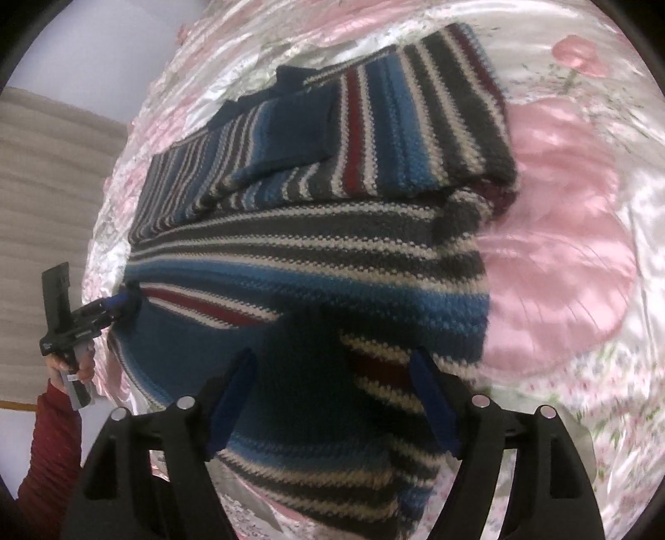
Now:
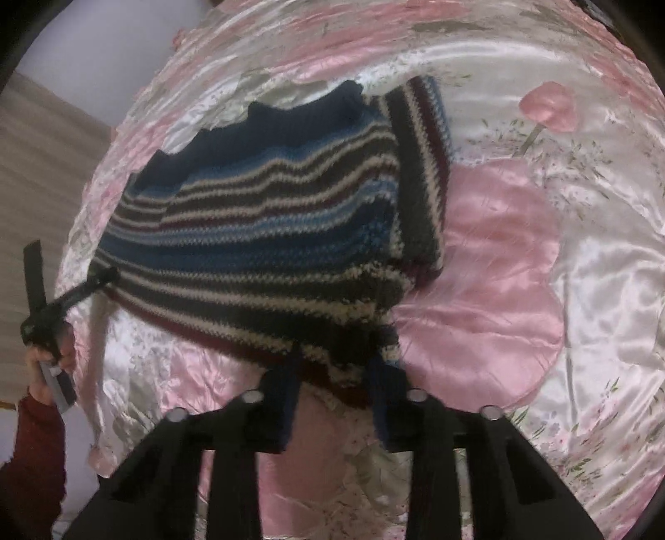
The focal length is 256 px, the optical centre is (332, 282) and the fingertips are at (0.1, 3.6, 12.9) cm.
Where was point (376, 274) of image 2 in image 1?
[454, 197]
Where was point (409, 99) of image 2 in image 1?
[450, 42]
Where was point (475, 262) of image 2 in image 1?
[545, 189]
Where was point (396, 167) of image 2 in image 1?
[452, 101]
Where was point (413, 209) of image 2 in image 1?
[483, 129]
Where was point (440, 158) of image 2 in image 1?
[494, 93]
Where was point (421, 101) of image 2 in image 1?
[463, 44]
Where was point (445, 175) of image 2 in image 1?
[503, 107]
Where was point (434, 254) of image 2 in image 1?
[512, 170]
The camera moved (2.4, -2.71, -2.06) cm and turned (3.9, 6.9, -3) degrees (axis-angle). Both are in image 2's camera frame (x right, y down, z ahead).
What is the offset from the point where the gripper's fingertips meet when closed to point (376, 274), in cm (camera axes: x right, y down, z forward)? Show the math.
Match in image 1: (454, 197)
Lens distortion: too large to triangulate
Depth by eye ≈ 13.7 cm
Right of the camera = (x - centre x) × depth / focal length = (376 - 332) × 13.7 / 256 = 2.4 cm
Down from the camera = (y - centre y) × depth / focal length = (274 - 282) × 13.7 / 256 = -0.4 cm
Offset = (right, down, depth) - fingertips = (2.4, -0.4, 13.7) - (0.1, 3.6, 12.9) = (2.3, -4.0, 0.8) cm
If I closed now, would that point be between the fingertips? no
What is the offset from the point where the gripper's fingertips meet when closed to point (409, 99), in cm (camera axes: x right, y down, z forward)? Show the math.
Match in image 1: (450, 42)
Lens distortion: too large to triangulate
Depth by eye ≈ 16.0 cm
Right of the camera ≈ 6.2 cm
Down from the camera ≈ -14.7 cm
Offset = (right, down, depth) - fingertips = (6.2, -14.7, 16.0) - (0.1, 3.6, 12.9) = (6.1, -18.3, 3.1) cm
If I closed now, would that point be between the fingertips? no
